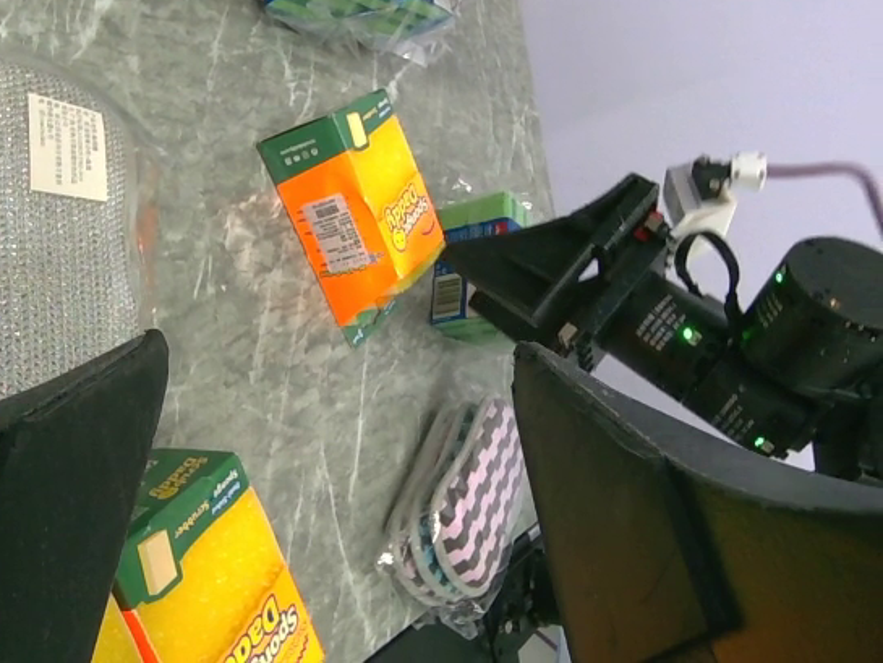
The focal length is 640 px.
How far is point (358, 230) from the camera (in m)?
0.409
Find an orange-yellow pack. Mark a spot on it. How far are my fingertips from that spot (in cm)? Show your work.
Where the fingertips would meet: pixel (336, 353), depth ≈ 14.9 cm
Orange-yellow pack: pixel (344, 172), depth ≈ 39.4 cm
Forward = object depth − fingertip depth = 39.4 − 14.9 = 24.5 cm
Right of the fingertips ≈ -0.5 cm
Down from the fingertips ≈ -8.3 cm
Distance = √(forward² + right² + down²) = √(24.5² + (-0.5)² + (-8.3)²) = 25.9 cm
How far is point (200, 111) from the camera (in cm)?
38.6
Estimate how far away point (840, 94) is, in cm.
68.8
